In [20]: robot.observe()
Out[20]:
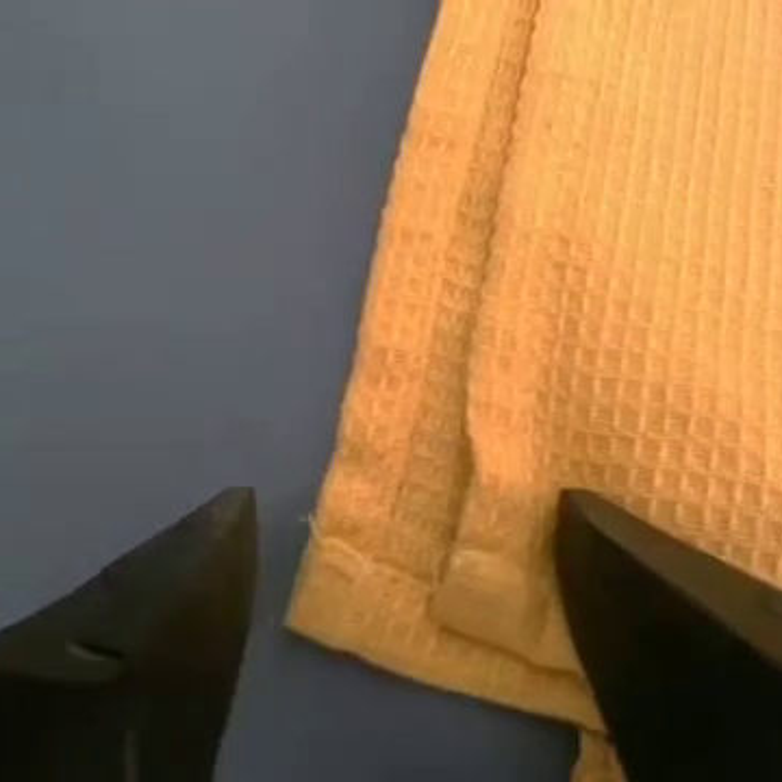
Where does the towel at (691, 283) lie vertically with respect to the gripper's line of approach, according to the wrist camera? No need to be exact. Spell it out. up: thirty-three millimetres
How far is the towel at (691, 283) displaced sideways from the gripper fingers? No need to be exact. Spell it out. right: forty-five millimetres
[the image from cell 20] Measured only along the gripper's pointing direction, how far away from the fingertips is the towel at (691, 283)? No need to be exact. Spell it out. sixteen millimetres
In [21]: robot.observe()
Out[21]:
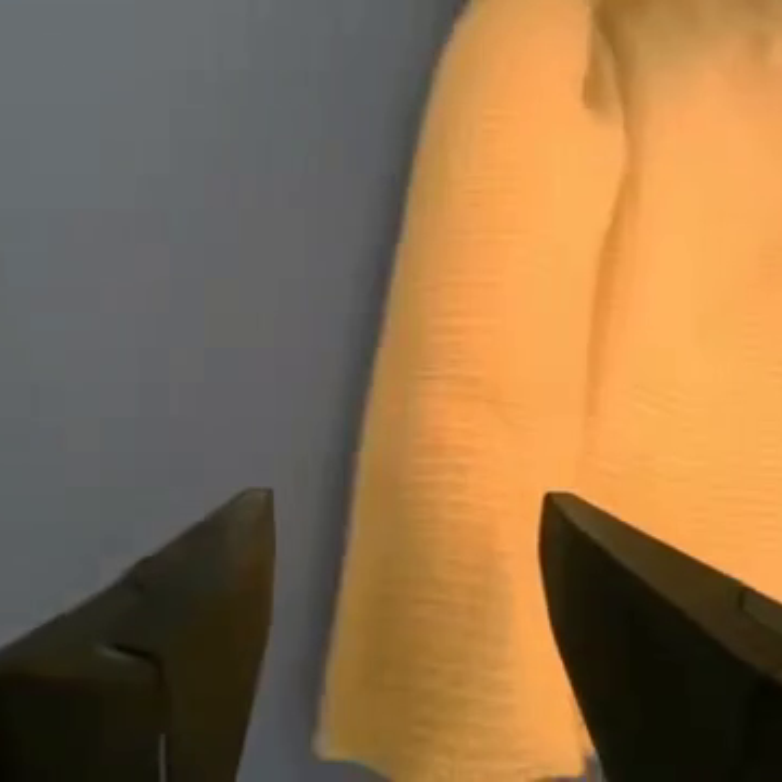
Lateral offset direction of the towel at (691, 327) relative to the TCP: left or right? right
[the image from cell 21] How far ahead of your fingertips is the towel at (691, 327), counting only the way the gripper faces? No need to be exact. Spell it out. ninety-four millimetres
